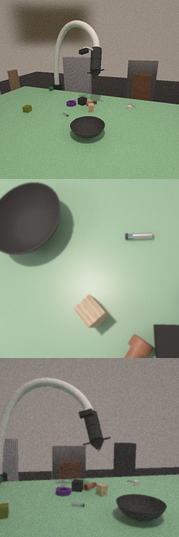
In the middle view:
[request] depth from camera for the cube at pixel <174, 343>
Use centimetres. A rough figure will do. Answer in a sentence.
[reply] In camera coordinates, the cube at pixel <174, 343> has a depth of 24 cm.
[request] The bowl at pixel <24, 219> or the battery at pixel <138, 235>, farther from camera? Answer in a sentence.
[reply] Seen from the camera, of the bowl at pixel <24, 219> and the battery at pixel <138, 235> the further one is the bowl.
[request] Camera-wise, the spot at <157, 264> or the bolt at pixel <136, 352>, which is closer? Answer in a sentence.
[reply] Checking the spot at <157, 264> against the bolt at pixel <136, 352>, the one with less depth is the bolt at pixel <136, 352>.
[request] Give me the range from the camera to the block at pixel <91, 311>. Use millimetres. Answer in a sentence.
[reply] In this image, the depth of the block at pixel <91, 311> is roughly 275 mm.
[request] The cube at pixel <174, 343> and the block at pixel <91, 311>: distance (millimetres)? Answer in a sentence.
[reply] The distance from the cube at pixel <174, 343> to the block at pixel <91, 311> is 111 mm.
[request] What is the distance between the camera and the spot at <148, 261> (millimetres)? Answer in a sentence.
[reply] In camera coordinates, the spot at <148, 261> has a depth of 320 mm.
